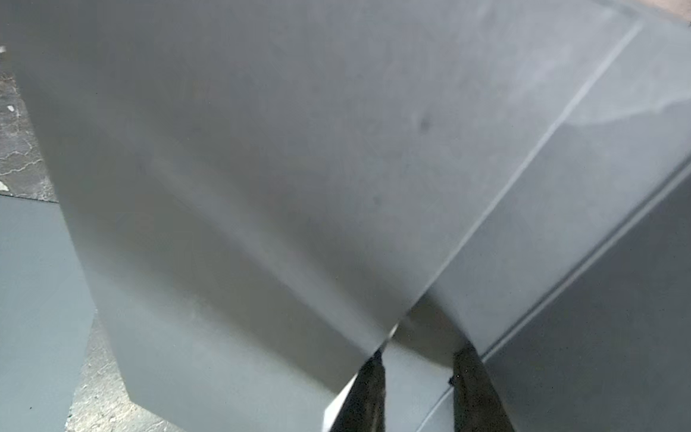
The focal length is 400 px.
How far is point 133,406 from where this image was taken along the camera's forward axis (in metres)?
0.399

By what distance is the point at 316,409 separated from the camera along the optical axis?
6.91 inches

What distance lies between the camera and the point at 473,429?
0.075 metres

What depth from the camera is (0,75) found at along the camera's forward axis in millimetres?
315

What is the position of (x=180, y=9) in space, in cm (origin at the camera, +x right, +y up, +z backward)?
(-2.3, 2.8, -5.9)

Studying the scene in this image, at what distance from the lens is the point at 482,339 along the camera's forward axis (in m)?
0.103

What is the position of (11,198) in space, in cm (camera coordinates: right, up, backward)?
(-22.6, 1.6, -32.7)

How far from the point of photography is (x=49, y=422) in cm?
35.8

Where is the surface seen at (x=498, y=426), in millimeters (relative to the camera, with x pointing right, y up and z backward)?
(27, -34, -72)

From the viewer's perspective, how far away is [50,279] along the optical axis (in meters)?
0.348

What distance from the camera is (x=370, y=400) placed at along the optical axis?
8.2 centimetres

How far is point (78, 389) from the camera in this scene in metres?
0.368
